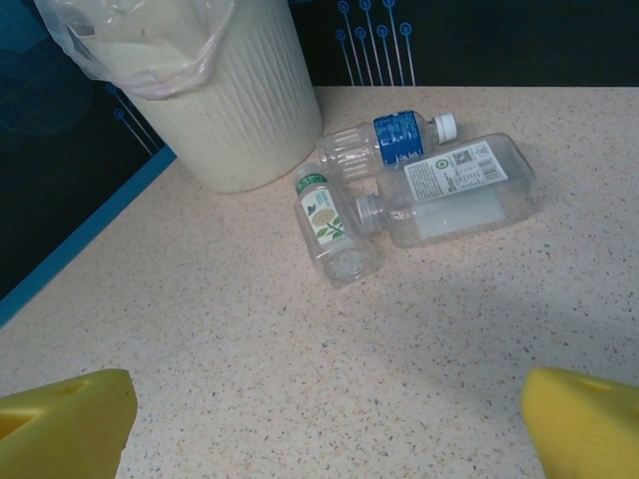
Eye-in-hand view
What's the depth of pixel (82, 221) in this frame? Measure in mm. 682
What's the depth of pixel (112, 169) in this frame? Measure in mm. 704
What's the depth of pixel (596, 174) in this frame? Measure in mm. 383
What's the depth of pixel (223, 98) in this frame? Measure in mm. 440
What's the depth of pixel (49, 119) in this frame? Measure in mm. 609
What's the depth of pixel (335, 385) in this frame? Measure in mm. 331
